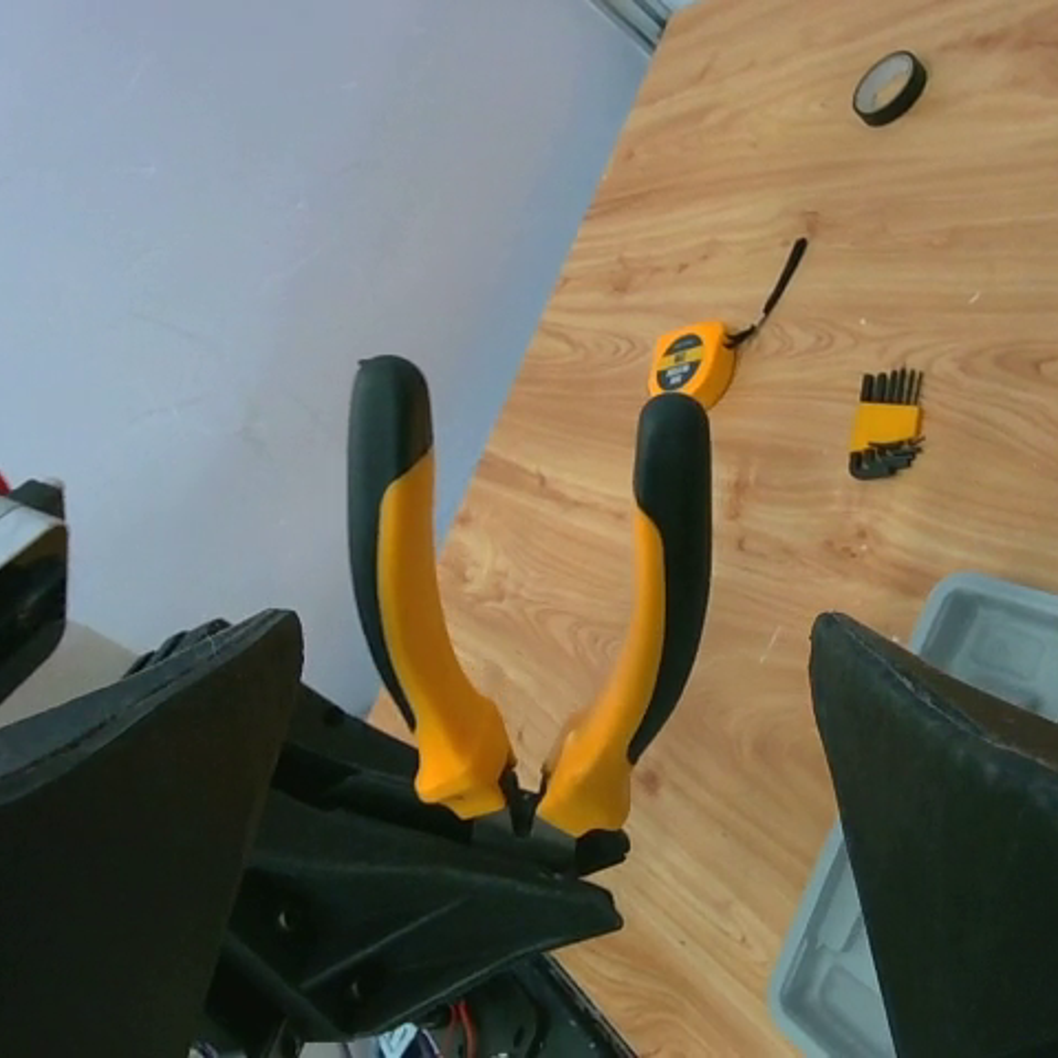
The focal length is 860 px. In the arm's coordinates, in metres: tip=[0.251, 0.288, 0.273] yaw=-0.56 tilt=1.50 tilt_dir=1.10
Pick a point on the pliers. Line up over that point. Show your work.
Pliers: pixel (666, 554)
Spot straight below the gripper: (639, 671)
Gap right in the picture ~ 0.021 m
Gap up in the picture ~ 0.011 m
Picture right, in the arm's axes = (cos(yaw), sin(yaw)) = (cos(-0.56), sin(-0.56)) = (0.847, -0.531)
Picture up, in the arm's axes = (-sin(yaw), cos(yaw)) = (0.531, 0.847)
Move = gap right * picture right + gap up * picture up = 0.021 * (0.847, -0.531) + 0.011 * (0.531, 0.847) = (0.024, -0.002) m
Target = tip + move = (0.251, 0.288) + (0.024, -0.002) = (0.275, 0.286) m
Length of the move = sqrt(0.024**2 + (-0.002)**2) = 0.024 m
Lined up to begin with (within 0.02 m)? 0.024 >= 0.02, so no
